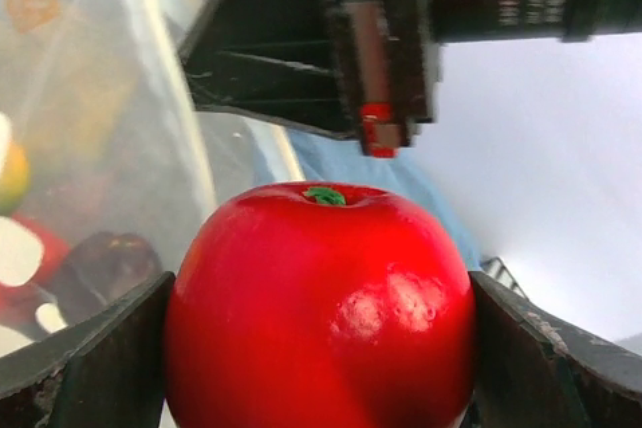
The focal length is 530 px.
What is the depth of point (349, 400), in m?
0.099
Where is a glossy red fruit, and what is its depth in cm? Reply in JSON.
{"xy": [322, 321], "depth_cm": 10.0}
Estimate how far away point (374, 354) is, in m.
0.100
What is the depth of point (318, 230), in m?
0.110
